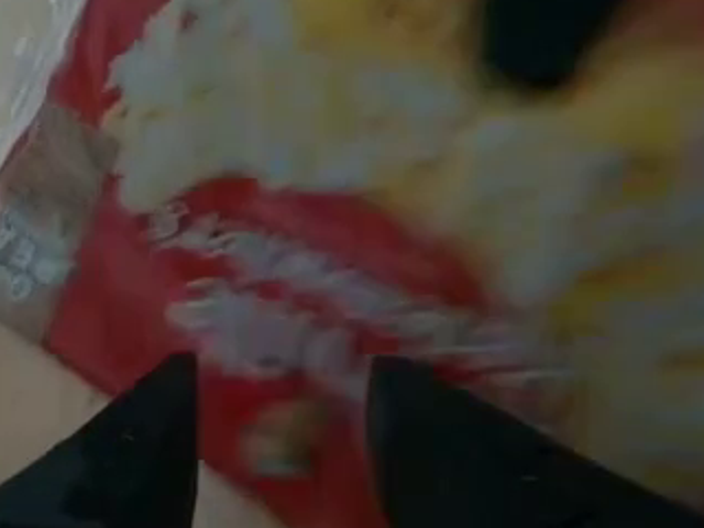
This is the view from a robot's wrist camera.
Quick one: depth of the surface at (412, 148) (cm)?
Looks like 12.6 centimetres.

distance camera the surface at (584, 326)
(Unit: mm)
About 123 millimetres.

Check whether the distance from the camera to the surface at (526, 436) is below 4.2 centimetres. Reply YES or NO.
NO

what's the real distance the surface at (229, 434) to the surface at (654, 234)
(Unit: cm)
Straight line: 7.8 centimetres.

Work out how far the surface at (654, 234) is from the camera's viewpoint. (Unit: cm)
Around 12.6 centimetres.

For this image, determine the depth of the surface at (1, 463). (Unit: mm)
The depth is 126 millimetres.

